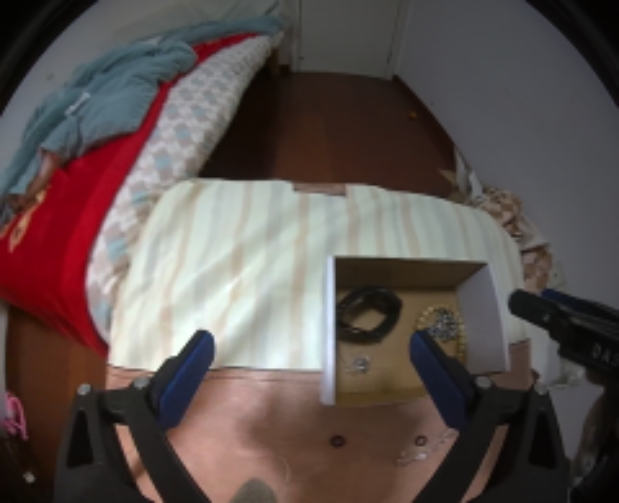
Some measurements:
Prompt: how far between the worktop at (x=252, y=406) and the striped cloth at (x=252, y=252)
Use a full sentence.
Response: Between the worktop at (x=252, y=406) and the striped cloth at (x=252, y=252), the distance is 16.7 centimetres.

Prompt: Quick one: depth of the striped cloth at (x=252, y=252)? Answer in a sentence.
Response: The camera's distance to the striped cloth at (x=252, y=252) comes out to 26.3 centimetres.

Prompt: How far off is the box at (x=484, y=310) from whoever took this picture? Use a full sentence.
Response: As far as I can tell, the box at (x=484, y=310) is 20.1 centimetres from the camera.

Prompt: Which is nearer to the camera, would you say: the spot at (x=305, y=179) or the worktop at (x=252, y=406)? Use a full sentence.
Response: Comparing the spot at (x=305, y=179) and the worktop at (x=252, y=406), the smaller distance from the camera belongs to the worktop at (x=252, y=406).

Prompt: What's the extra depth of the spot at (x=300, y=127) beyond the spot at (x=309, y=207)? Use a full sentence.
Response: Relative to the spot at (x=309, y=207), the spot at (x=300, y=127) is further back by 81.7 centimetres.

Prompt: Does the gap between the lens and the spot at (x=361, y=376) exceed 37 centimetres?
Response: No

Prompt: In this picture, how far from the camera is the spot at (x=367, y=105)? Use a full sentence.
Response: The spot at (x=367, y=105) lies at roughly 129.0 centimetres from the camera.

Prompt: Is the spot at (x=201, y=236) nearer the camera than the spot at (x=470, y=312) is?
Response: No

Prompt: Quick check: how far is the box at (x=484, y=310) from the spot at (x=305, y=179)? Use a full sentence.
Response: The 3D distance between the box at (x=484, y=310) and the spot at (x=305, y=179) comes to 85.7 centimetres.

